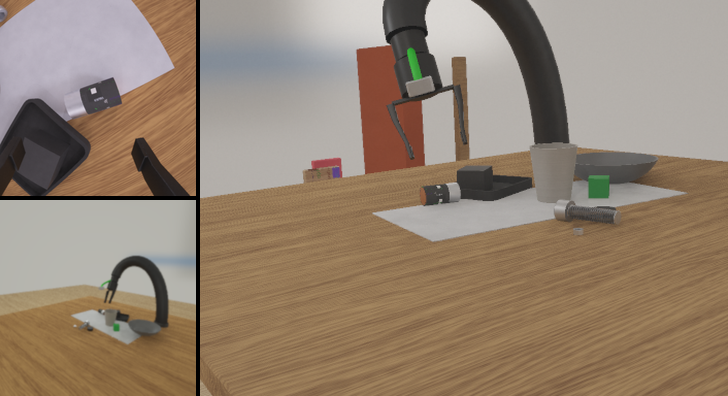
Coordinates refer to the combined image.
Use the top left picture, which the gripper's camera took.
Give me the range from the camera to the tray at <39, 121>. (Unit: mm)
187 mm.
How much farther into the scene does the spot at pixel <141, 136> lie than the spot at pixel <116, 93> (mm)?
32 mm.
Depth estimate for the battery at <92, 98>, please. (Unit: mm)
148 mm.
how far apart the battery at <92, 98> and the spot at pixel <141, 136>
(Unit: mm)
88 mm.
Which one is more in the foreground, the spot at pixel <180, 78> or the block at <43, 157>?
The block at <43, 157>.
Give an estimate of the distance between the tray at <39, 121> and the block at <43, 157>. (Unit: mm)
60 mm.
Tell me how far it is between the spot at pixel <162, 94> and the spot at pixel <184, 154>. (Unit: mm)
99 mm.
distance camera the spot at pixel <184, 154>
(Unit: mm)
173 mm.
